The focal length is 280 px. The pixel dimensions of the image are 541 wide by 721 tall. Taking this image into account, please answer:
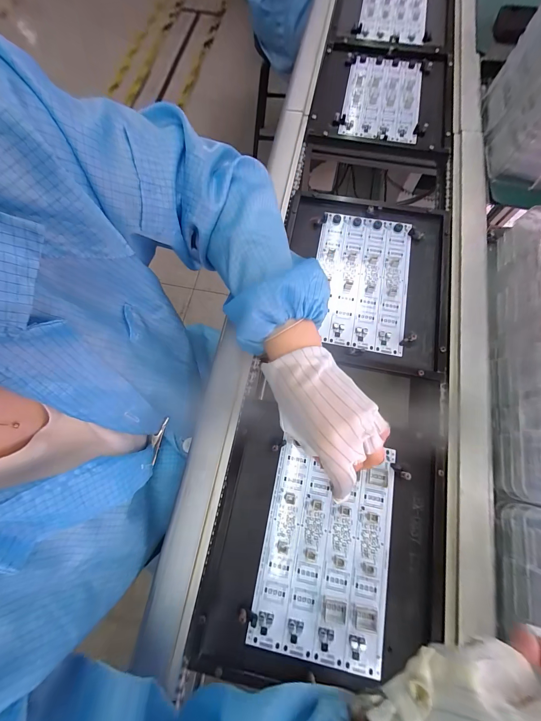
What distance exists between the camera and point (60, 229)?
181 millimetres

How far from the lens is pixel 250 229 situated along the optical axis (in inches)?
10.37

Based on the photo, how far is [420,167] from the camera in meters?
0.700

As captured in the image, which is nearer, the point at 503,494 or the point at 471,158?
the point at 503,494

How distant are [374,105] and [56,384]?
0.659 m

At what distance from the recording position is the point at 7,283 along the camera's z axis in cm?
15.3

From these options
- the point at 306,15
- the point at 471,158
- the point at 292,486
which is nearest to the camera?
the point at 292,486

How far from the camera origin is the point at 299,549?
11.65 inches

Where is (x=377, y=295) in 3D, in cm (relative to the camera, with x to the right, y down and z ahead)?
(14.7, -9.0, 38.3)

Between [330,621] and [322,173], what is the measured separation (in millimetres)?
933

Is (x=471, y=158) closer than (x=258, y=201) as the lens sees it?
No

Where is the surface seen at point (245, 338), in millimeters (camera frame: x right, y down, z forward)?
(-23, -21, 262)

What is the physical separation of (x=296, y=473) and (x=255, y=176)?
0.321 metres

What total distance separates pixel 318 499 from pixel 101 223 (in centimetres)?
32.5

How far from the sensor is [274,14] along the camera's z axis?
3.163ft

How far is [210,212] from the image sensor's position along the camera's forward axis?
257mm

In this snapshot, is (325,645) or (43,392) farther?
(325,645)

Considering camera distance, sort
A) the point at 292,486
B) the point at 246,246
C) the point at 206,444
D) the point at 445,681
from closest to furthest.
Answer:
the point at 445,681 < the point at 246,246 < the point at 292,486 < the point at 206,444

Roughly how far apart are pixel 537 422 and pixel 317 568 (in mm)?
271

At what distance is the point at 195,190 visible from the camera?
248mm

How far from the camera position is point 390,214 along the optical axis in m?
0.421

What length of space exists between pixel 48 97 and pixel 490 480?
495mm

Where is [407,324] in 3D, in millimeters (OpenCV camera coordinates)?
(183, -47, 369)
